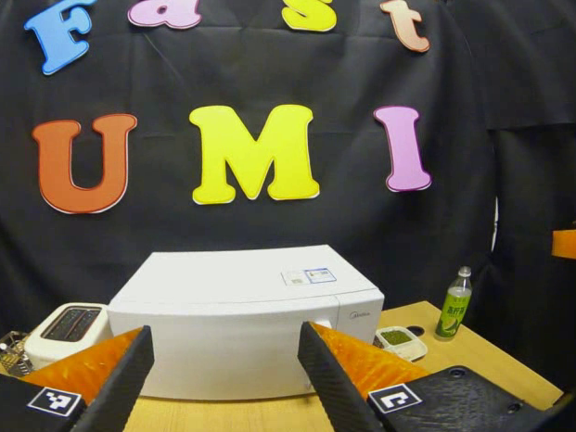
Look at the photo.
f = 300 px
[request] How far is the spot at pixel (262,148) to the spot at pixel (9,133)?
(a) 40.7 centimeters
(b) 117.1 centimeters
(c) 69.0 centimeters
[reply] (c)
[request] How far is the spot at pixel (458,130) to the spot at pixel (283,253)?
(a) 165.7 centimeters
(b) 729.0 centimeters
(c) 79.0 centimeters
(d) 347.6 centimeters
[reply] (c)
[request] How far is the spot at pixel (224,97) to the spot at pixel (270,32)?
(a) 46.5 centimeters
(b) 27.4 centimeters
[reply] (b)
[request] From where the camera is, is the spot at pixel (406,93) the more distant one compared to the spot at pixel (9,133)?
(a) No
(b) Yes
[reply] (b)
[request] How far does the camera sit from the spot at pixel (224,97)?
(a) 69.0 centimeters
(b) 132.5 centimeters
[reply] (a)
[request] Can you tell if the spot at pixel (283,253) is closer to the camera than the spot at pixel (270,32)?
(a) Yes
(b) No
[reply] (a)
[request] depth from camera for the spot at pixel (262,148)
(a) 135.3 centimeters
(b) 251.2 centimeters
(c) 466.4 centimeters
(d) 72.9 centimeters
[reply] (d)
